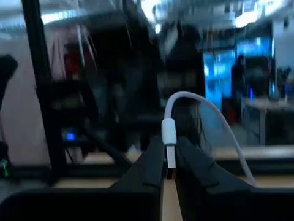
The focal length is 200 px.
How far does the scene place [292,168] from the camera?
0.474m

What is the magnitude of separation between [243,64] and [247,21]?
0.829 m

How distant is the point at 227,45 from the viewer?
12.228ft

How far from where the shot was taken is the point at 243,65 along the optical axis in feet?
11.809

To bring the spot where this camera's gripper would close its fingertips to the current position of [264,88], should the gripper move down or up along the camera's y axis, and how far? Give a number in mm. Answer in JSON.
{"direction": "up", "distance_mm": 409}

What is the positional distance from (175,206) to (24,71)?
2.220 meters

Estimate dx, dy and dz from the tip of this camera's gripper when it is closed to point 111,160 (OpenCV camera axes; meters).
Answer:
(-0.126, 0.141, 0.522)

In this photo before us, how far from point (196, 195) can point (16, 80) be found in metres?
2.493

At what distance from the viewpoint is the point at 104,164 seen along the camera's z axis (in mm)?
591

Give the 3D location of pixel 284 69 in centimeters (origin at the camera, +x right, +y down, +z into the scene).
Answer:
(247.1, -72.7, 347.0)

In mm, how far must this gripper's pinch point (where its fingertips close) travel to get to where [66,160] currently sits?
530

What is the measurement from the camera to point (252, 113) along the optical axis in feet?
10.362

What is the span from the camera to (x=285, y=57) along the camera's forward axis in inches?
141.85

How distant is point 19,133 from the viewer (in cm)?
214.5

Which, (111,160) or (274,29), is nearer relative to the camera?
(111,160)

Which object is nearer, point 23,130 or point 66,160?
point 66,160

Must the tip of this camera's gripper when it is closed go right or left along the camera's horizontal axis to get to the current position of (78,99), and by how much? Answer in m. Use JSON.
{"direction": "left", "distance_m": 0.093}

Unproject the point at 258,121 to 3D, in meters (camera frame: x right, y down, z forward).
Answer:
(1.707, 0.175, 2.977)

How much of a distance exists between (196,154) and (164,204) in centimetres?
39.0

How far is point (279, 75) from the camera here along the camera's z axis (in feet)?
11.278

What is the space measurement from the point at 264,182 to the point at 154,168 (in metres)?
0.500

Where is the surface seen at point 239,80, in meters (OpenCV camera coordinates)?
(1.708, -0.549, 3.624)

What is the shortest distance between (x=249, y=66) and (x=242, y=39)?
0.550m

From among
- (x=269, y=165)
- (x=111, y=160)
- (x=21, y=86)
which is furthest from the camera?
(x=21, y=86)

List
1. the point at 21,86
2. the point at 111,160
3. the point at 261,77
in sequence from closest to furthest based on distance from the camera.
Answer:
the point at 111,160 → the point at 21,86 → the point at 261,77

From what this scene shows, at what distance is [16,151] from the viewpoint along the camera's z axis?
219.3cm

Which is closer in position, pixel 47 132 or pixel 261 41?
pixel 47 132
